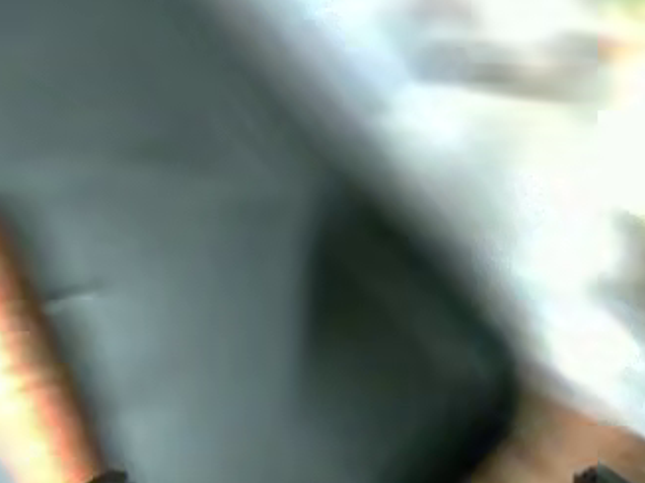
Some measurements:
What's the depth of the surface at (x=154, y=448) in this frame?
22.2 cm
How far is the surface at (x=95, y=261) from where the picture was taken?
22.4 cm
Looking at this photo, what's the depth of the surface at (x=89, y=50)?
23.0 cm
